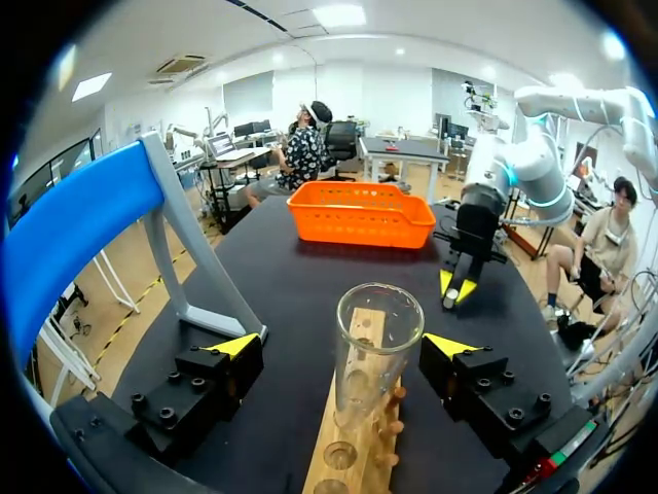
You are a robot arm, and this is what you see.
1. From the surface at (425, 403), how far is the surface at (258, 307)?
Roughly 0.266 m in a straight line.
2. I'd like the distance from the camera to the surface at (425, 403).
I'd say 0.190 m.
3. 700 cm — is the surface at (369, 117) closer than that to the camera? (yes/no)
yes
